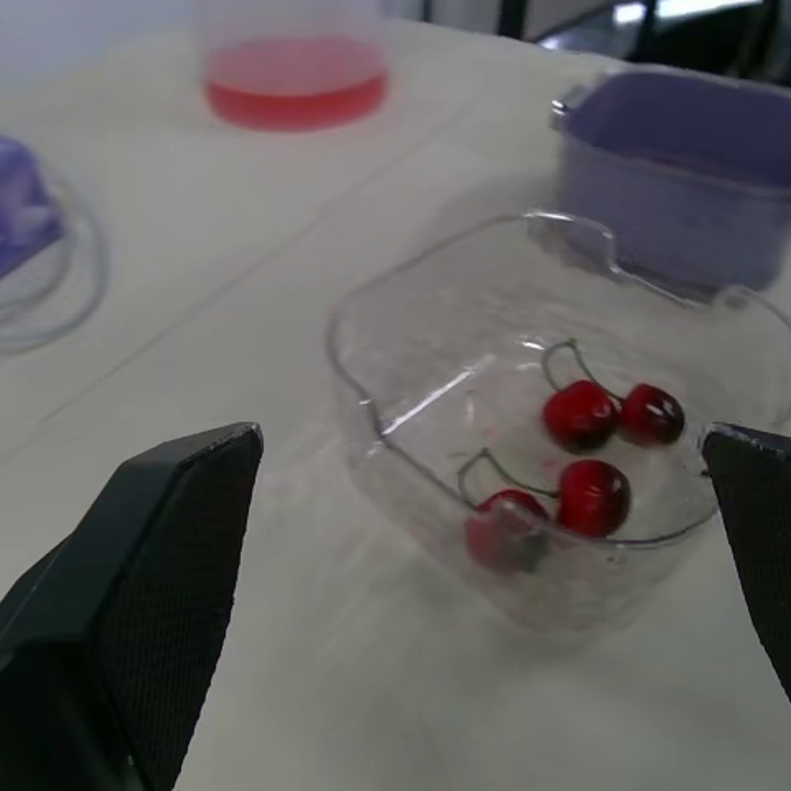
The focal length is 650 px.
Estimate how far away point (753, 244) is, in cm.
34.8
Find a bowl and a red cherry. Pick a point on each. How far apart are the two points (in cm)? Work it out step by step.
Bowl: pixel (449, 350), depth ≈ 33.0 cm
Red cherry: pixel (595, 490), depth ≈ 25.0 cm
Offset in the image plane ≈ 8.0 cm
Depth offset = 33.0 − 25.0 = 8.0 cm
Distance = √(offset in the image plane² + depth offset²) = √(8.0² + 8.0²) = 11.3 cm
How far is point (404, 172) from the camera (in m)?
0.48
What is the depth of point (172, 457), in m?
0.08
